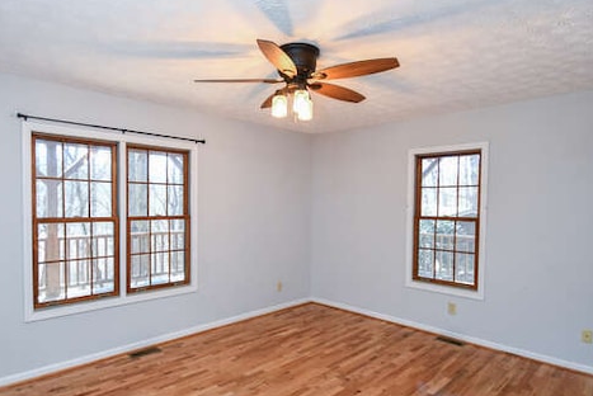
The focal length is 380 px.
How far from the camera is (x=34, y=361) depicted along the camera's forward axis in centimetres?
319

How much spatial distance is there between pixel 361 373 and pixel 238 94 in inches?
111

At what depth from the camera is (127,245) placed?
12.5 ft

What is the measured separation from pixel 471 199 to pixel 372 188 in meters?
1.22

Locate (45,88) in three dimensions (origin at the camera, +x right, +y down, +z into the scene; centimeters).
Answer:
(-218, -95, 325)

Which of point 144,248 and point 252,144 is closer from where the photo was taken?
point 144,248

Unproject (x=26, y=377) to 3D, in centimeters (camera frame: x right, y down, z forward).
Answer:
(-228, 151, 312)

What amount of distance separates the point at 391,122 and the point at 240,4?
3171 mm

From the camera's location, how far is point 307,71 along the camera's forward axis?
246cm

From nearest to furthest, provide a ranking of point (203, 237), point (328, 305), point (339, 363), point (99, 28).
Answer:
point (99, 28), point (339, 363), point (203, 237), point (328, 305)

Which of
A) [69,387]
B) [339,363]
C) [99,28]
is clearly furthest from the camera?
[339,363]

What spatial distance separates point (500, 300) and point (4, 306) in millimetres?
4612

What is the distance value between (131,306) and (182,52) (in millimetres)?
2592

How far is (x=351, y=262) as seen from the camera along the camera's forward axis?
5.27 metres

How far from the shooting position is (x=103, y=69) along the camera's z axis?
2.96 meters

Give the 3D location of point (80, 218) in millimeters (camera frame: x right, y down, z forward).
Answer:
(-2023, 197, 3499)

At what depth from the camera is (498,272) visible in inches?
156

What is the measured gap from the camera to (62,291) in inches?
136

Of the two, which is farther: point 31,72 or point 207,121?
point 207,121

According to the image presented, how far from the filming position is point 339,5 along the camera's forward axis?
1.99 meters

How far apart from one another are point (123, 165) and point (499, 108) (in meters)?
3.88

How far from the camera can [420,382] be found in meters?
3.22

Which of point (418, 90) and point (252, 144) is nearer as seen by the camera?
point (418, 90)
